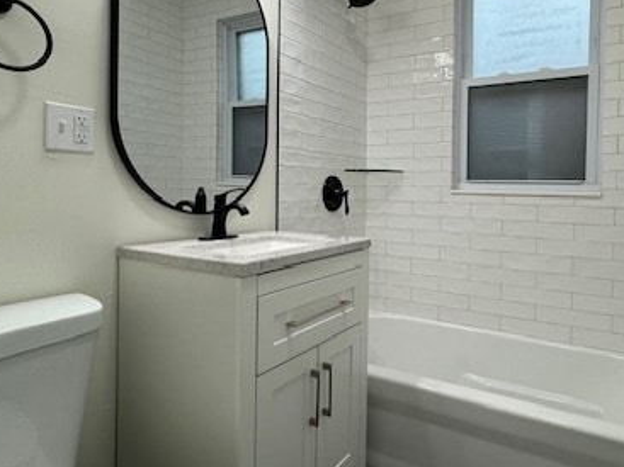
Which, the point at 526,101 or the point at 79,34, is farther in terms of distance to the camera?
the point at 526,101

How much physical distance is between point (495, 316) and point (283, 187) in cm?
123

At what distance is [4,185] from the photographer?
110 centimetres

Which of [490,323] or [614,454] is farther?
[490,323]

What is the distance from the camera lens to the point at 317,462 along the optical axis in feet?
4.56

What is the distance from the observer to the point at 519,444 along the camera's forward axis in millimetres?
1401

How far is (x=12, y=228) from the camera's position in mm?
1127

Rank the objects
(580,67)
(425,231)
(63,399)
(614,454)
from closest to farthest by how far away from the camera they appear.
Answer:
1. (63,399)
2. (614,454)
3. (580,67)
4. (425,231)

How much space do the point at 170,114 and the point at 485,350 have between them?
5.86ft

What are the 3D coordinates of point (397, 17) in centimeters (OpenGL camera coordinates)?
(48, 121, -232)

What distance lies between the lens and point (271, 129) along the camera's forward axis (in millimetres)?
1853

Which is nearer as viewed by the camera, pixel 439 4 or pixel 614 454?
pixel 614 454

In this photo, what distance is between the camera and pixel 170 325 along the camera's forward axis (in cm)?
122

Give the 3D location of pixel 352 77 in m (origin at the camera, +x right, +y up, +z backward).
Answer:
(0.24, 0.87, -2.33)

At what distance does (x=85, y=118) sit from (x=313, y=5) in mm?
1268

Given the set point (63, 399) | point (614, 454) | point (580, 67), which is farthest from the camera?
point (580, 67)

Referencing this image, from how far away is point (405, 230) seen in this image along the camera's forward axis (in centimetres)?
241

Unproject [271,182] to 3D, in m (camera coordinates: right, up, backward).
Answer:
(-0.16, 0.23, -1.88)

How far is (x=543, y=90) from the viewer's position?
201 cm

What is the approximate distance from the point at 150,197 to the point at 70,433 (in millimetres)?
658

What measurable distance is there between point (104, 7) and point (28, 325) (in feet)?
2.85

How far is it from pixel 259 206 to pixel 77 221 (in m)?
0.72

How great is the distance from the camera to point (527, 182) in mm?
2082
